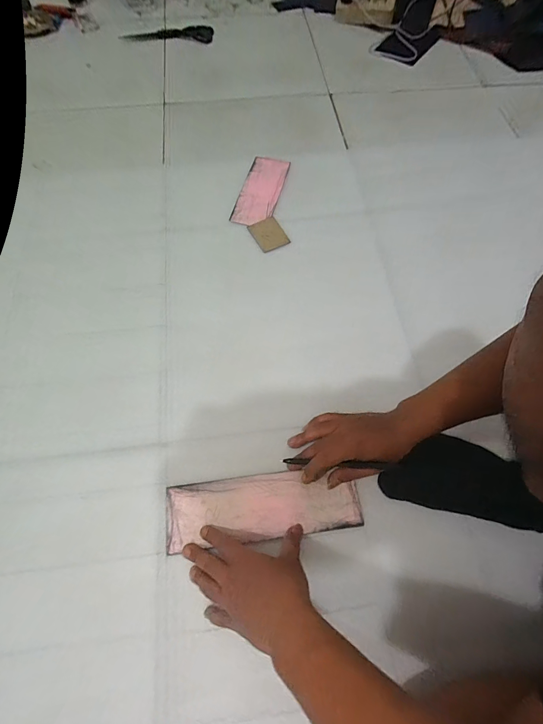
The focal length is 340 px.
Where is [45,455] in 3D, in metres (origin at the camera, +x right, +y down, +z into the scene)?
(-0.315, 0.130, 0.467)

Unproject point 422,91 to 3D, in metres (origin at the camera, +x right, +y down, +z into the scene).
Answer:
(0.373, -0.667, 0.827)

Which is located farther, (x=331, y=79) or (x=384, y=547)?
(x=331, y=79)

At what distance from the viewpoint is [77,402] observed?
497mm

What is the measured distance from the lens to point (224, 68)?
0.837 m

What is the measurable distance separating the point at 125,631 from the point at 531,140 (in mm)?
1184

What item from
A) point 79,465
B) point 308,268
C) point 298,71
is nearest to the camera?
point 79,465

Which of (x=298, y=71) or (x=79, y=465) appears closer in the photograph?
(x=79, y=465)

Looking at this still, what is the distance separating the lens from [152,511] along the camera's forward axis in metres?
0.438

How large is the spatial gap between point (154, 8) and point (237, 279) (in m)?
0.909

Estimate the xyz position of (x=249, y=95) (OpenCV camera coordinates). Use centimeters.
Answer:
(-5.2, -64.1, 80.6)

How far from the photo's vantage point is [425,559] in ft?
1.366

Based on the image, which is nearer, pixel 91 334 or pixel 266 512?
pixel 266 512

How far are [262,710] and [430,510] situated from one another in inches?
11.43

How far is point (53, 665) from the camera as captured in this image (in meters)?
0.384

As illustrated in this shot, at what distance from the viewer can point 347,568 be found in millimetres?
416

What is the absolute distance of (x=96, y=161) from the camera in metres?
0.687

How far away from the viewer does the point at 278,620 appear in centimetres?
29.9

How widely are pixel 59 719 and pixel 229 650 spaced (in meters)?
0.194

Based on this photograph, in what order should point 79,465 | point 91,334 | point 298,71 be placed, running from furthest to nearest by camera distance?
point 298,71 > point 91,334 > point 79,465

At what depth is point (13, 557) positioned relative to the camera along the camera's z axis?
42.1cm

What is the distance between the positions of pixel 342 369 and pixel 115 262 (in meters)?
0.444

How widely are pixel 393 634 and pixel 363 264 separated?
21.43 inches
